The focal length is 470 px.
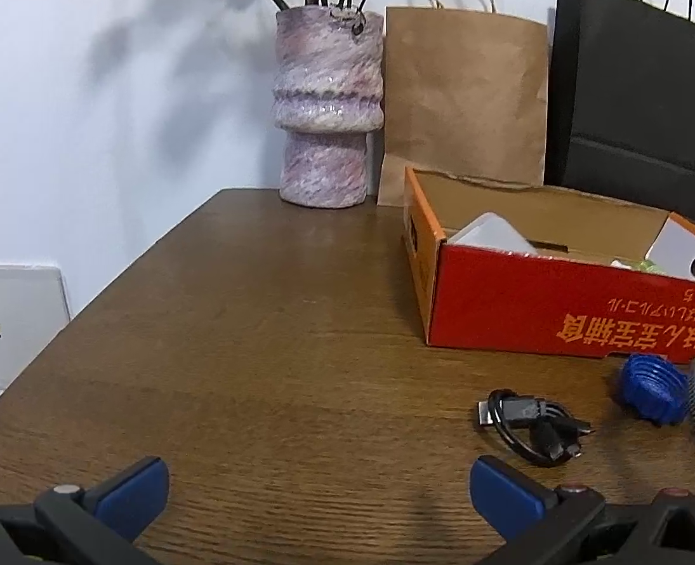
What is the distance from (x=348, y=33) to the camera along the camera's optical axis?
472mm

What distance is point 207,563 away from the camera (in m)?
0.151

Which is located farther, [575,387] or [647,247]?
[647,247]

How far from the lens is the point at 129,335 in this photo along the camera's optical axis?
0.293 metres

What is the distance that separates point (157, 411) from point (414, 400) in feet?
0.456

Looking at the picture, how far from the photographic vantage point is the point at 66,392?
23.5 centimetres

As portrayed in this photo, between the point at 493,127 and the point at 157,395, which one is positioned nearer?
the point at 157,395

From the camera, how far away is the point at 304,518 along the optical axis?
0.578 feet

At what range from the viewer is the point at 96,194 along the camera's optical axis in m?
0.702

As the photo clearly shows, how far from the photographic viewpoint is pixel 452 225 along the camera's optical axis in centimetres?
49.7

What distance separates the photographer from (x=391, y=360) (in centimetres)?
28.4

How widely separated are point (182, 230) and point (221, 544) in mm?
381

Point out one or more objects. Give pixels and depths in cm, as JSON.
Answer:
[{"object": "pink vase", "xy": [327, 110], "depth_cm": 50.3}, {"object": "white carton", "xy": [489, 234], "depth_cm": 33.7}, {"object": "brown paper bag", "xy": [463, 104], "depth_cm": 54.2}, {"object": "black bag", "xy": [647, 104], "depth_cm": 46.7}]

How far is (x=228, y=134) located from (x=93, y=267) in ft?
1.151

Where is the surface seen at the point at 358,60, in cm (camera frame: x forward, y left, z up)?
(49.0, -1.5, 24.9)

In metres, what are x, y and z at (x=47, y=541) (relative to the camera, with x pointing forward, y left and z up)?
(0.070, 0.060, -0.050)

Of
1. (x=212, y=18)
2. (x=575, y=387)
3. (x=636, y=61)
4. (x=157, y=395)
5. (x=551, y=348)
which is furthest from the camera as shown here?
(x=212, y=18)

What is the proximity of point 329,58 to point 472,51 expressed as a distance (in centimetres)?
18.2
